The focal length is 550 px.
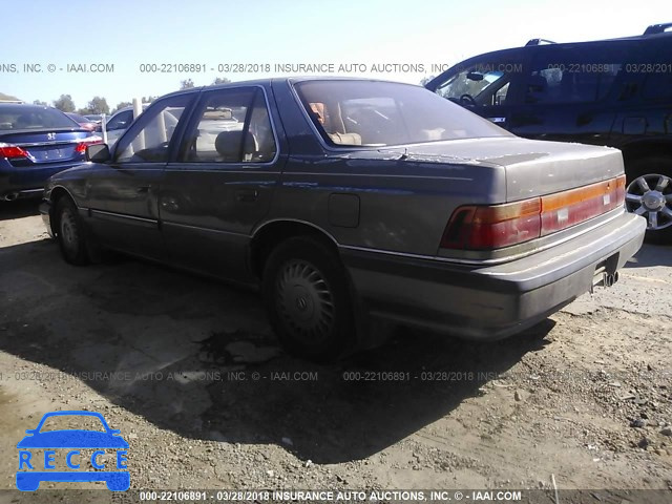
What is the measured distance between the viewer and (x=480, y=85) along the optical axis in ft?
20.9

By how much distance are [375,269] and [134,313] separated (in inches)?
88.8

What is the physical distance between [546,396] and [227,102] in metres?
2.62

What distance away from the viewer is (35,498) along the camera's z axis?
2.25 metres

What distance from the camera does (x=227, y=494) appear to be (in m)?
2.23

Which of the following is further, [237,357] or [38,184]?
[38,184]

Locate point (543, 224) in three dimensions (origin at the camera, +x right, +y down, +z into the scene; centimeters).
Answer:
(98, -13, 259)

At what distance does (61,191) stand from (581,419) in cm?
486

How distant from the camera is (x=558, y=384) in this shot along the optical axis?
117 inches

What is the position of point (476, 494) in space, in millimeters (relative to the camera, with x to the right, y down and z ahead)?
(558, 963, 2191)

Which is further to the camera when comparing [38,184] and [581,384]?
[38,184]

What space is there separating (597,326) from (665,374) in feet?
2.18

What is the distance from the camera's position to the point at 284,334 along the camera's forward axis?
130 inches

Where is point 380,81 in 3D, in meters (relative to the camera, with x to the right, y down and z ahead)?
(0.30, -1.15, 3.71)

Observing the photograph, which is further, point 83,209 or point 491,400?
point 83,209

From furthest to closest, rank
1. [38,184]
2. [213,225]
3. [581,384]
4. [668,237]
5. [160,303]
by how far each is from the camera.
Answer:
[38,184], [668,237], [160,303], [213,225], [581,384]

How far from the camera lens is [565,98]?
5840 millimetres

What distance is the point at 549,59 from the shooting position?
5.93 metres

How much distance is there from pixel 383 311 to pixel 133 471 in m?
1.33

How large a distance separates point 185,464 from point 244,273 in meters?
1.34

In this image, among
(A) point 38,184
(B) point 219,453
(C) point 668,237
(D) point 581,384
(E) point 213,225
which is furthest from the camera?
(A) point 38,184

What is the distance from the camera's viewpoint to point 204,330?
376 cm

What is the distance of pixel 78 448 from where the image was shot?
8.36 feet
